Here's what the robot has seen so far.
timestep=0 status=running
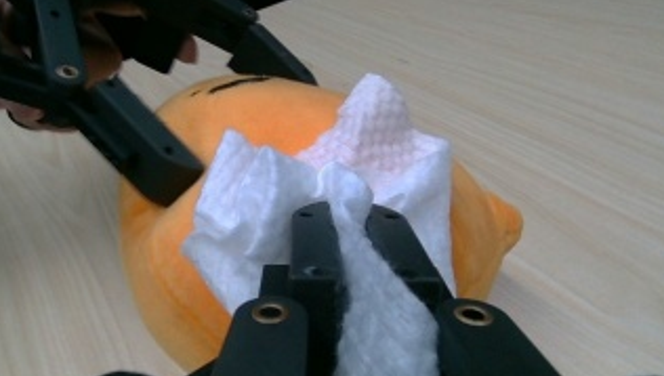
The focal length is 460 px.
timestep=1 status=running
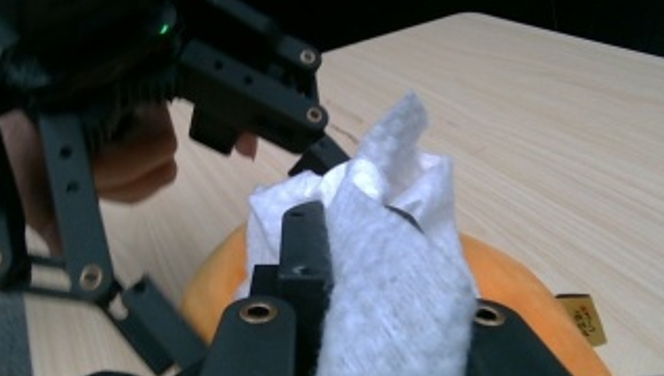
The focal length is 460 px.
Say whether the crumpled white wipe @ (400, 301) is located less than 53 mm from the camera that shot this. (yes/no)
No
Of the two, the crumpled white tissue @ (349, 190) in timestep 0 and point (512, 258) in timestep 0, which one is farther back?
Point (512, 258) in timestep 0
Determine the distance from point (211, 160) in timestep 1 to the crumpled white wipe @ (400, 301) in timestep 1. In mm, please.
~328 mm
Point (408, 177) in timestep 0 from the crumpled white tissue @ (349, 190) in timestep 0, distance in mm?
~23 mm
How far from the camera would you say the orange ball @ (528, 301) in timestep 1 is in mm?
~123 mm
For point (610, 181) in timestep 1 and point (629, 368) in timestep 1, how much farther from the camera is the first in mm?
~115 mm
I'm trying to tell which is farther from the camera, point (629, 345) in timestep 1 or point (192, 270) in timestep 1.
Point (192, 270) in timestep 1
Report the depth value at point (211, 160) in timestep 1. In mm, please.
~375 mm
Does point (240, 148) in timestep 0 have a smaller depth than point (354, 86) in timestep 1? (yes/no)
Yes
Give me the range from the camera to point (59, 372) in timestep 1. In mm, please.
~216 mm
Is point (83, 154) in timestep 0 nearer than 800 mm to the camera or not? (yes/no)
Yes
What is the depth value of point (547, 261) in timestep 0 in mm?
~217 mm
